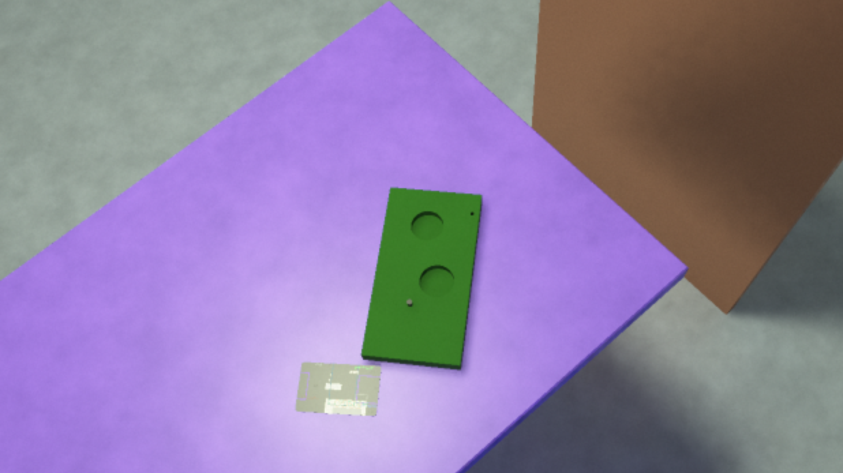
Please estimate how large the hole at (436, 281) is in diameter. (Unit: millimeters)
38
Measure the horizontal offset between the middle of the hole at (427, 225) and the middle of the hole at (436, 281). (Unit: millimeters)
68
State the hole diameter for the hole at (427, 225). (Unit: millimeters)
36
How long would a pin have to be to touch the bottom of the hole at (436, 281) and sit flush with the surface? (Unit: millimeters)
10
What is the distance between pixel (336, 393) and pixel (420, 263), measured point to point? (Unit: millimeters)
166
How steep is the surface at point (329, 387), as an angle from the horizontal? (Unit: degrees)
0
